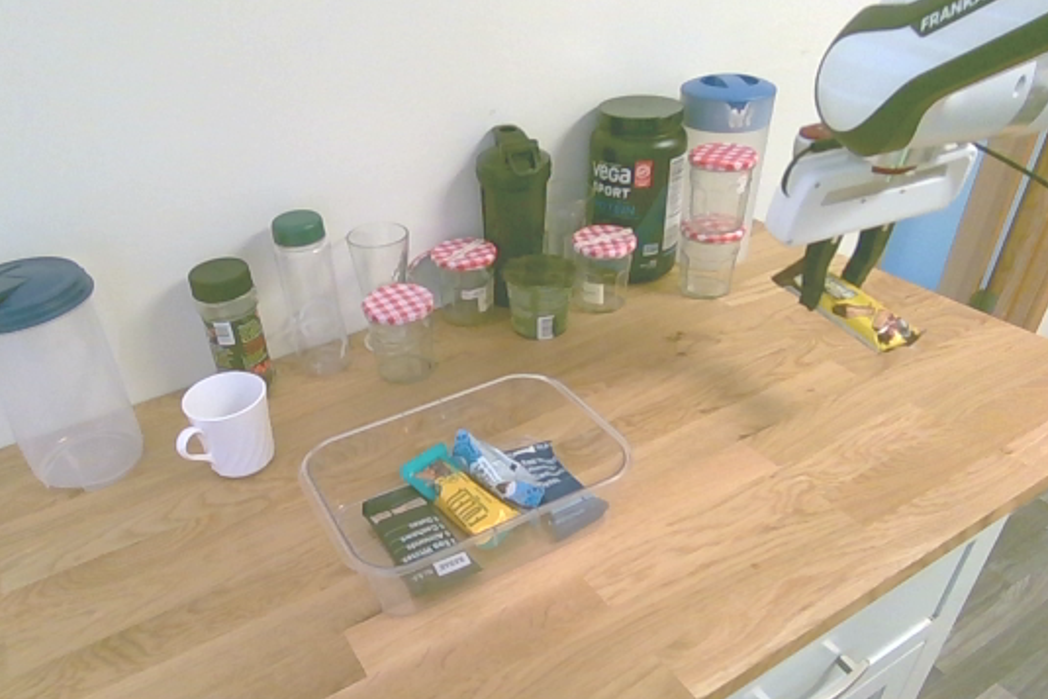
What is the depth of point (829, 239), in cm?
72.9
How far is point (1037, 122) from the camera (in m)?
0.540
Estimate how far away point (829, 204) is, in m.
0.688
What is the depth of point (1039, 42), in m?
0.416
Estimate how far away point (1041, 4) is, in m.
0.409
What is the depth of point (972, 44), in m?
0.449
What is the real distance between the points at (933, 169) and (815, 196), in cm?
12.9
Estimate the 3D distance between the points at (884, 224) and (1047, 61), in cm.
23.7
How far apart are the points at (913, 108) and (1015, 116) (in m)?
0.094
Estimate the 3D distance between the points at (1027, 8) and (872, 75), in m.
0.101
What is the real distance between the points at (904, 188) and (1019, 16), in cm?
30.3
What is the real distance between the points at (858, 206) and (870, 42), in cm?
21.8
